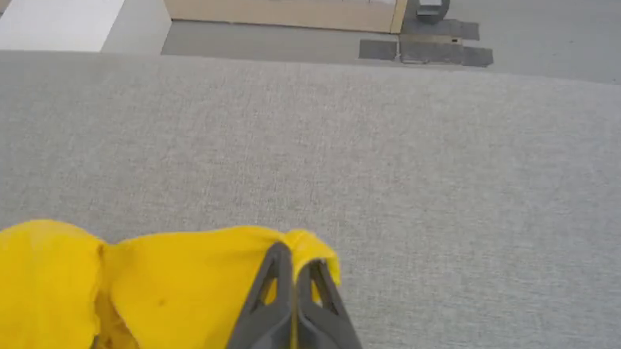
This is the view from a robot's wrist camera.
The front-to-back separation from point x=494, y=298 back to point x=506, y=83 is 9.3 cm.
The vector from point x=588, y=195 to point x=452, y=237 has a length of 9.2 cm.
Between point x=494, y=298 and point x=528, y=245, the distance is 3.9 cm.
